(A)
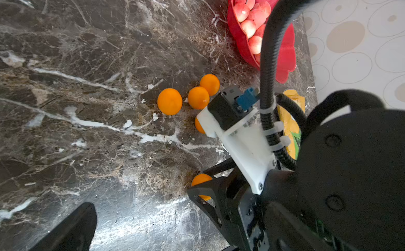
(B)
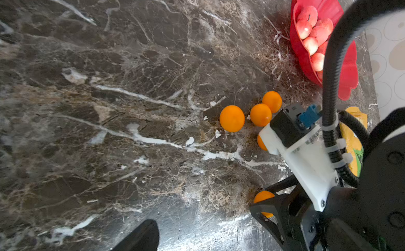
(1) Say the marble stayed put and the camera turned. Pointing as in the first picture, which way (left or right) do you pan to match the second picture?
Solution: left
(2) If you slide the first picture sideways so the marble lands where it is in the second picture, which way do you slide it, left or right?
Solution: right
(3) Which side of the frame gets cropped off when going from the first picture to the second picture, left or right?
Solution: right
